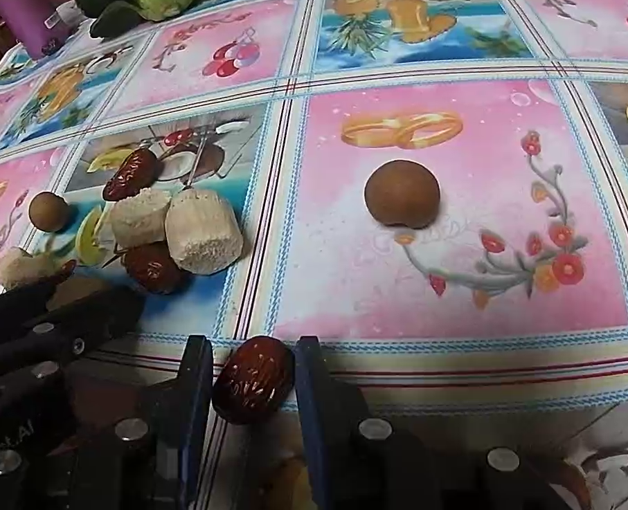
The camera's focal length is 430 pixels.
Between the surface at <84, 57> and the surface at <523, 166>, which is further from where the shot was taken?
the surface at <84, 57>

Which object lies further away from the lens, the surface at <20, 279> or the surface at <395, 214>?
the surface at <20, 279>

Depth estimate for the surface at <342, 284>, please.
around 5.7 inches

